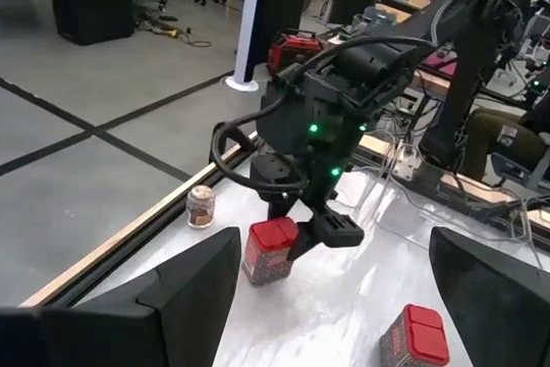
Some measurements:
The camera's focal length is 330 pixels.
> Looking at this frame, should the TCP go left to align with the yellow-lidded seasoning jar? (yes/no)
Yes
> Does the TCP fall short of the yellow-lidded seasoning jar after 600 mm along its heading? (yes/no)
No
